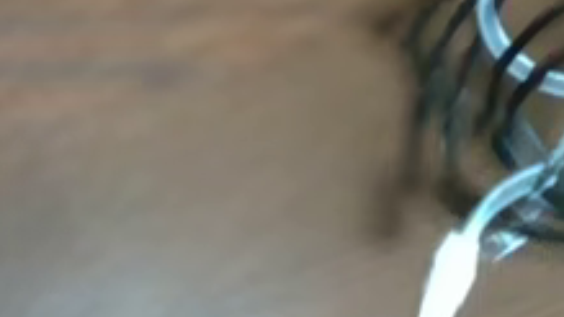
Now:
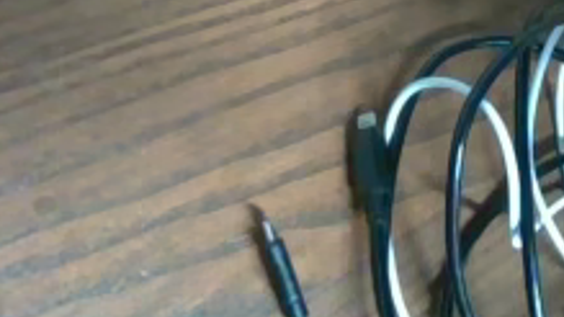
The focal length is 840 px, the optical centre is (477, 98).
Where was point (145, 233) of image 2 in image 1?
out of view
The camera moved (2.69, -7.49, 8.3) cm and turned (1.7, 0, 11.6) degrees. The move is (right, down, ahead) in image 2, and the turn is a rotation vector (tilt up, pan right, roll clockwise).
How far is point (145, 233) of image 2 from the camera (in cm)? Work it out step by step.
Match in image 1: out of view, so can't triangulate
Depth ≈ 23.7 cm
